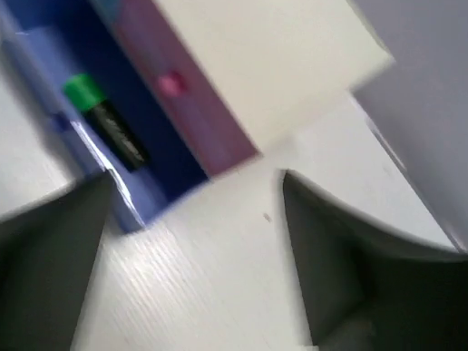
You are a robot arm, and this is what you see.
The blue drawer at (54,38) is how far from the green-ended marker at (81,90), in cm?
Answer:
approx 7.4 cm
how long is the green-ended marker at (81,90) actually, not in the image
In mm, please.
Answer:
Somewhere around 105 mm.
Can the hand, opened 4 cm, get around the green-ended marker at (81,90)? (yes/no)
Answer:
Yes.
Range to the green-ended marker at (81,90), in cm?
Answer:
I'd estimate 32.9 cm.
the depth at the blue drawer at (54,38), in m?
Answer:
Its depth is about 0.358 m.
